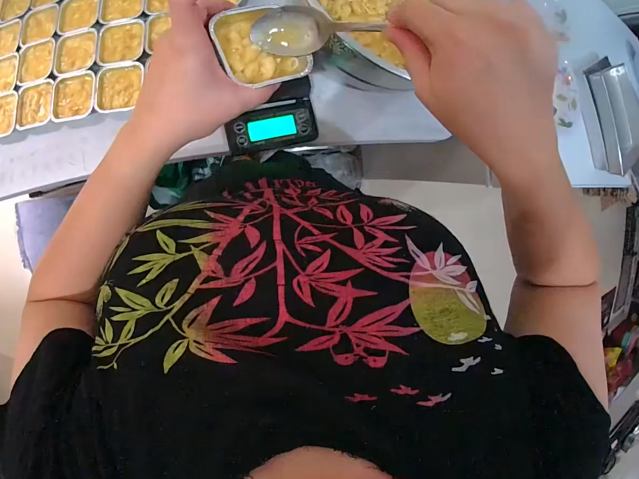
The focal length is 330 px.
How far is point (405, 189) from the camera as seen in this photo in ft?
4.114

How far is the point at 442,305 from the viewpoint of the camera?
18.8cm

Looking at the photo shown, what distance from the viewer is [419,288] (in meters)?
0.192

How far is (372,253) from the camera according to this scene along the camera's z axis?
0.200 m

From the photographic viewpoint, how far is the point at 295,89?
0.440m

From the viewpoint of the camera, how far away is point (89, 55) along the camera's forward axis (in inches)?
13.77

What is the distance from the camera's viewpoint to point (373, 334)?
0.171 m

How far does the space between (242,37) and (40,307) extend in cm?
28.1

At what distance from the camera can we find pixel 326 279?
0.189 metres

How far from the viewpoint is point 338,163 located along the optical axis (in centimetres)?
102.7

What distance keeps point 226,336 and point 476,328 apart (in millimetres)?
146

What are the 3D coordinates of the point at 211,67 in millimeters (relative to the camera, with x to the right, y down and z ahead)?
(-69, -117, 195)

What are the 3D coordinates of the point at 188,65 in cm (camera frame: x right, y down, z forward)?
(-8.2, -11.5, 18.4)

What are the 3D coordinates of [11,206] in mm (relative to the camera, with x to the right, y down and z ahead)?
(-1215, -146, 899)
